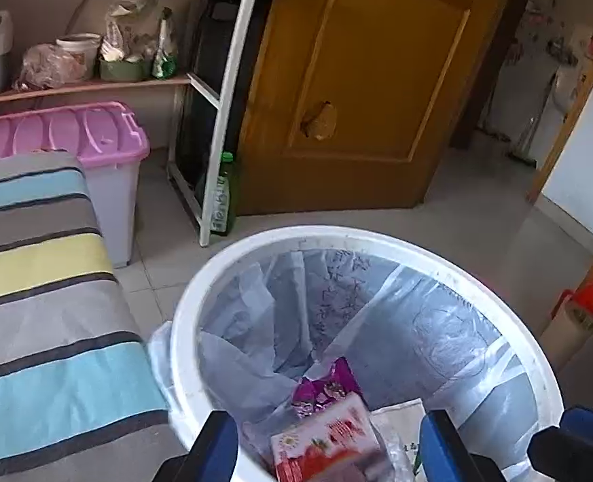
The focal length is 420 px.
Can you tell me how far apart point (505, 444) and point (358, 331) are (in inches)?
6.25

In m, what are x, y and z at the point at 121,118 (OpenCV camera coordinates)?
(-0.437, -0.317, 0.953)

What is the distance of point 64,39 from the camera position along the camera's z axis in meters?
0.928

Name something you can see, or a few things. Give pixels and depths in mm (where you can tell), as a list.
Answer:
- red-and-white strawberry milk carton (320, 444): 250 mm
- pink-lidded storage box (101, 134): 854 mm
- white paper packet (405, 420): 297 mm
- clear liner (337, 304)
- white bin (194, 338): 203 mm
- purple snack wrapper (327, 386): 330 mm

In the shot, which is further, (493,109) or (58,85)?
(493,109)

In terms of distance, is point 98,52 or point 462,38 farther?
point 462,38

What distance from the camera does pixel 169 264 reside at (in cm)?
103.3

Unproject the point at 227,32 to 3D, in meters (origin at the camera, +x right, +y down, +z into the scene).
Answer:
(-0.198, -0.589, 1.057)

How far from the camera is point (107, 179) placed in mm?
807

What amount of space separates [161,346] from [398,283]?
0.665 ft

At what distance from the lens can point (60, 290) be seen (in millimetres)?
214

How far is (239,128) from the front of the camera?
116.9 centimetres

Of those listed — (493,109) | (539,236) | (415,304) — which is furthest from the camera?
(493,109)

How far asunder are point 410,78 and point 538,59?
2.397m

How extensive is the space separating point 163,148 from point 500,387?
4.332 feet

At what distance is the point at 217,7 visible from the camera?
3.572 ft

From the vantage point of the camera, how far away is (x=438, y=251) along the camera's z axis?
1.459m

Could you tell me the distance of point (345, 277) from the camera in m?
0.337
